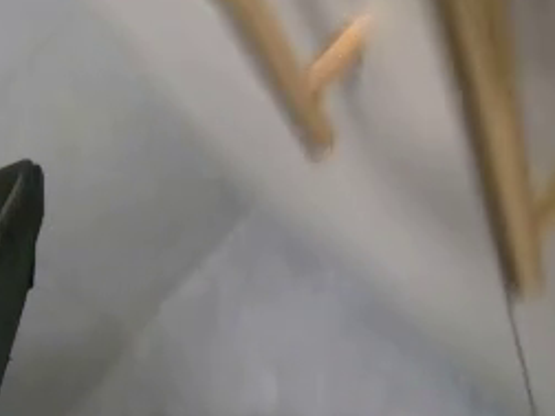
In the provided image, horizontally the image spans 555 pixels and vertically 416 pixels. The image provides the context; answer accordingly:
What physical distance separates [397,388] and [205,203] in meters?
0.282

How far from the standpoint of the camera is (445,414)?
0.724 metres

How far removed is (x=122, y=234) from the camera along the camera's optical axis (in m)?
0.731

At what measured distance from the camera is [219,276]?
86.7 centimetres

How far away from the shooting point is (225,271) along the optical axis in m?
0.870

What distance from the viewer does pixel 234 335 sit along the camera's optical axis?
0.857m

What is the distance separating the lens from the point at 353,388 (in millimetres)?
777

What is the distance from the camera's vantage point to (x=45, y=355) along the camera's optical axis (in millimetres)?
762

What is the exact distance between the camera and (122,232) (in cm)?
72.9

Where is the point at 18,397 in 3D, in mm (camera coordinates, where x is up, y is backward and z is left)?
(-207, -780, 282)

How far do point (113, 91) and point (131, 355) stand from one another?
35.9cm

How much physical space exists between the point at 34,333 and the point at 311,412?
306 mm

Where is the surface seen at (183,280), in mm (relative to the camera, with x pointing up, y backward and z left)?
(-84, -833, 108)

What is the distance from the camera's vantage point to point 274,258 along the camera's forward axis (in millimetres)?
887

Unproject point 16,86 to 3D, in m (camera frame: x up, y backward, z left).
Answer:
(0.096, -0.566, 0.207)

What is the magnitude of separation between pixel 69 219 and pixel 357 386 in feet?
1.147
